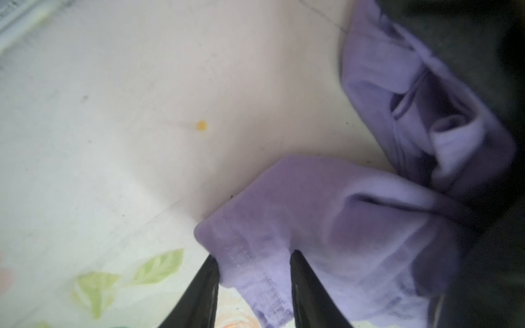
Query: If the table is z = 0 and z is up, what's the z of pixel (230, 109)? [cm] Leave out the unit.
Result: 0.0
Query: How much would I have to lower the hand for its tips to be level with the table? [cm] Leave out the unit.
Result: 1.7
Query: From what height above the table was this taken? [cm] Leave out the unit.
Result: 8.7
